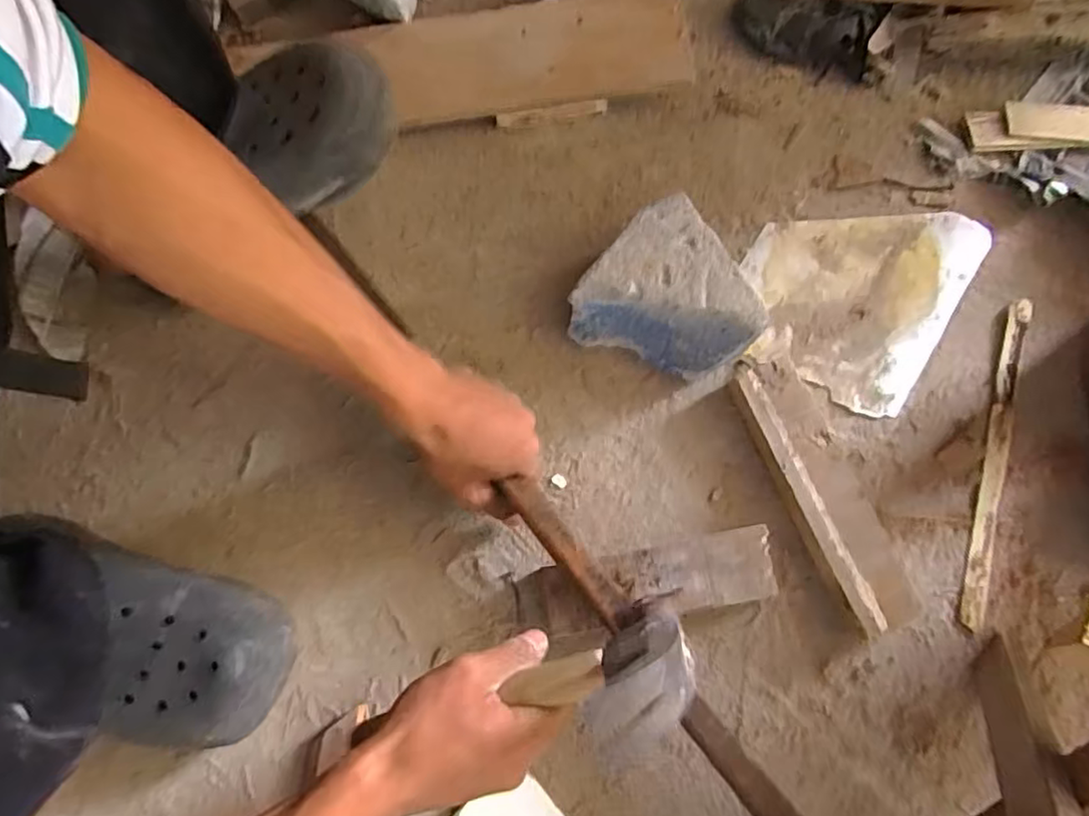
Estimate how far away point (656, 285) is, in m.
0.471
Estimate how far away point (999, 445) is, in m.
0.506
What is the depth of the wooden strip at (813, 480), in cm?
49.1
